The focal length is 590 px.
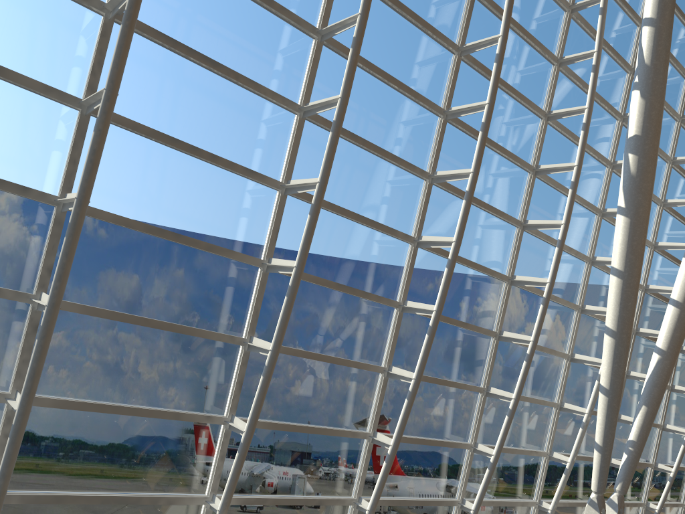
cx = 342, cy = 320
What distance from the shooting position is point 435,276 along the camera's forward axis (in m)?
10.4

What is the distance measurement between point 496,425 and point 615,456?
5267 mm

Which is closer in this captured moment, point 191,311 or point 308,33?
point 191,311

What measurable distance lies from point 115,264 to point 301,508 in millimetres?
4672

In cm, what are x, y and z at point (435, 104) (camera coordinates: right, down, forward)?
(155, -360, 982)

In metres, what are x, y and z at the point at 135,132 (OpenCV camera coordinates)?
(-2.46, -2.24, 7.00)

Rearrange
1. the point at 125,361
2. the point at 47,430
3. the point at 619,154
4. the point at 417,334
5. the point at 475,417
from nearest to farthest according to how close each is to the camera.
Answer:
1. the point at 47,430
2. the point at 125,361
3. the point at 417,334
4. the point at 475,417
5. the point at 619,154

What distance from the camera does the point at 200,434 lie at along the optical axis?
799 cm

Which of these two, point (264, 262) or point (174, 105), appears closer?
point (174, 105)

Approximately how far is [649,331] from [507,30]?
28.9ft

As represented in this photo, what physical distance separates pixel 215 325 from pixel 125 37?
3.58 m

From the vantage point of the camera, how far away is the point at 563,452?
13662 mm

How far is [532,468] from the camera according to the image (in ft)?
42.5

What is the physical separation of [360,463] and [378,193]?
14.5 feet

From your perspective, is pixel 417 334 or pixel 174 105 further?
pixel 417 334

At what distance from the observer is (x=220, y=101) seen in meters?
7.61

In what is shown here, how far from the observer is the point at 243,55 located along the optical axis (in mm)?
7731

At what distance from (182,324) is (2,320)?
2.04 m

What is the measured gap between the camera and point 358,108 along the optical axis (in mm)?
8962

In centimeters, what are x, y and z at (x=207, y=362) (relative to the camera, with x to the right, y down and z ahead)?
(-181, 56, 793)

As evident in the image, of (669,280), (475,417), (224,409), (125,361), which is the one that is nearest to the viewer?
(125,361)

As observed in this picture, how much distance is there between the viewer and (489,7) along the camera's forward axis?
10420mm

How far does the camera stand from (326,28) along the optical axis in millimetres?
8110
